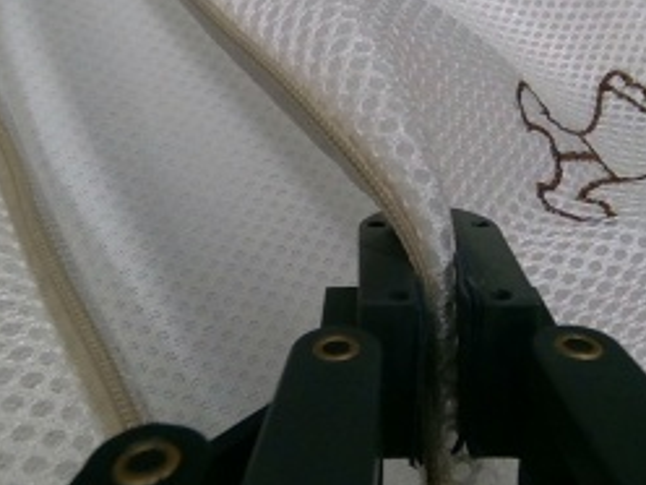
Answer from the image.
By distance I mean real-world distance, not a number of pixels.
### What's the as-the-crow-flies distance from the spot at (157, 222) to the spot at (183, 329)? Roughly is fine. Reply in plain English.
Just about 1 in.

### What's the as-the-crow-flies distance from the spot at (42, 215) to the spot at (530, 397)? Roughly is fine. Reply in plain English.
Just about 5 in.

### What's the as-the-crow-flies distance from the spot at (58, 95) to the spot at (186, 256)? Roughly is fine. Reply in plain English.
Just about 2 in.

### Looking at this photo, what's the depth of the spot at (58, 95)? Roughly is fine. Reply in plain English.
I'd say 6 in.

### Depth check: is the spot at (530, 397) in front of the spot at (186, 256) from the camera's point of view? (Y/N)
Y

### Between the spot at (42, 215) and the spot at (100, 56), which is nearer the lens? Reply in plain English.
Should be the spot at (42, 215).

